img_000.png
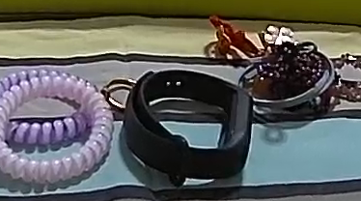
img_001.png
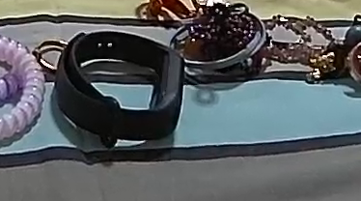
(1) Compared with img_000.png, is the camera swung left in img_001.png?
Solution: no
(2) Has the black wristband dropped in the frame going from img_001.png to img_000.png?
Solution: yes
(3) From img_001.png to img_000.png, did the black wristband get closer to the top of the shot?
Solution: no
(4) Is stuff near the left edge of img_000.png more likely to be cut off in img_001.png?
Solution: yes
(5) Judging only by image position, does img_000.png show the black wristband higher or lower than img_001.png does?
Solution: lower
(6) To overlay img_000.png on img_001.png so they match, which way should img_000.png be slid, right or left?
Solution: left
